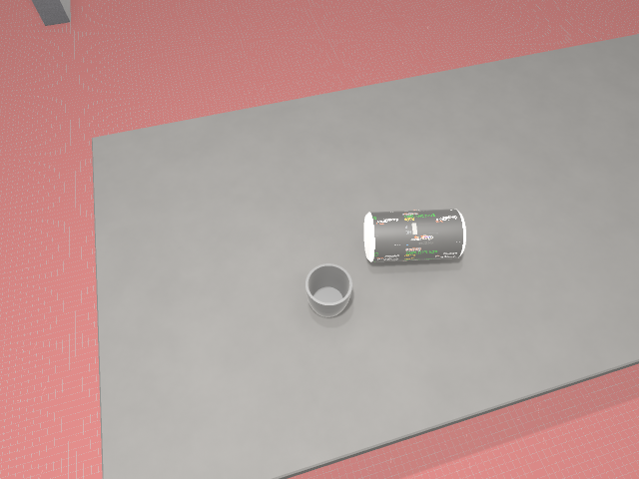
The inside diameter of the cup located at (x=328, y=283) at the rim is 5.0 centimetres.
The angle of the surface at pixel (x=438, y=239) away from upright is 47°.
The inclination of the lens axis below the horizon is 57°.
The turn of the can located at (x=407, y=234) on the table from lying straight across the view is 3°.
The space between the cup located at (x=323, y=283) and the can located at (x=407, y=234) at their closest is 4.4 centimetres.
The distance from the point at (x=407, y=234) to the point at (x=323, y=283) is 12.4 centimetres.
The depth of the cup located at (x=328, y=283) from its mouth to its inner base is 4.6 centimetres.
